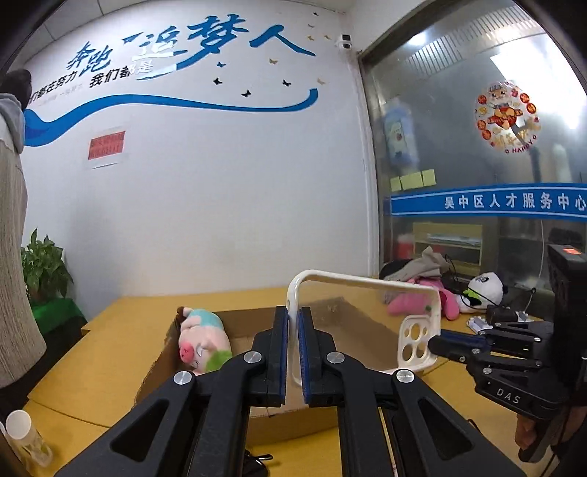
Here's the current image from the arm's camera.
| measured depth of the spot at pixel x=375, y=159 | 113 cm |
| measured depth of the spot at pixel x=364, y=85 | 108 cm |
| measured depth of the spot at pixel x=208, y=277 | 96 cm |
| measured depth of the spot at pixel x=266, y=193 | 99 cm |
| measured depth of the spot at pixel x=148, y=269 | 87 cm |
| measured depth of the spot at pixel x=270, y=383 | 7 cm |
| distance camera to the spot at pixel x=353, y=79 | 106 cm |
